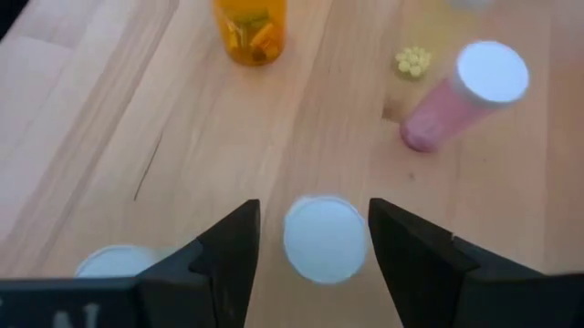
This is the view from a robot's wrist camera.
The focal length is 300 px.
To approach the pink bottle at (465,91) from the side facing the orange bottle at (251,28), do I come in from the left or right, in the camera view?
1. left
2. right
1. left
With only rightward moves allowed in the camera's view, which of the pink bottle at (465,91) or the orange bottle at (251,28) should be moved to close the gap between them?
1. the pink bottle
2. the orange bottle
2. the orange bottle
